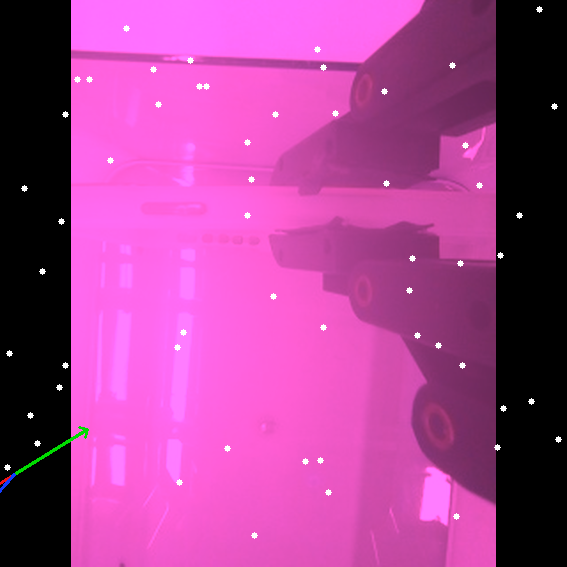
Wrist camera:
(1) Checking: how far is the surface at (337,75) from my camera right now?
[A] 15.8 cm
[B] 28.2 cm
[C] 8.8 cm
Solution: A
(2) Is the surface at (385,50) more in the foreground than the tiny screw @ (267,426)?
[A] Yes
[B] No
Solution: A
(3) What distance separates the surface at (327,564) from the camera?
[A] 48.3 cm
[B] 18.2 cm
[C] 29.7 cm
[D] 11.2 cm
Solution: B
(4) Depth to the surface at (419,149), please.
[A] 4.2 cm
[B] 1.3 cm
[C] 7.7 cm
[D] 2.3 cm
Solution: C
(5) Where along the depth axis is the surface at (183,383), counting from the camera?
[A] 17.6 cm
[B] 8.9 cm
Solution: A
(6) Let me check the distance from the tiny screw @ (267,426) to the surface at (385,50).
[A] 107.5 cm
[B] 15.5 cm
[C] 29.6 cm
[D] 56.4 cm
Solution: B
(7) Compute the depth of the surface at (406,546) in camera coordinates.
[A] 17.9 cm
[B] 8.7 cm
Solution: A
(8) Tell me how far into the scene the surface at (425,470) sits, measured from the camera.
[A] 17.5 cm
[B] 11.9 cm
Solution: A
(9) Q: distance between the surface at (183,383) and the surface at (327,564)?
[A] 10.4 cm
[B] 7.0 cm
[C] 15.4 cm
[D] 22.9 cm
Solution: A
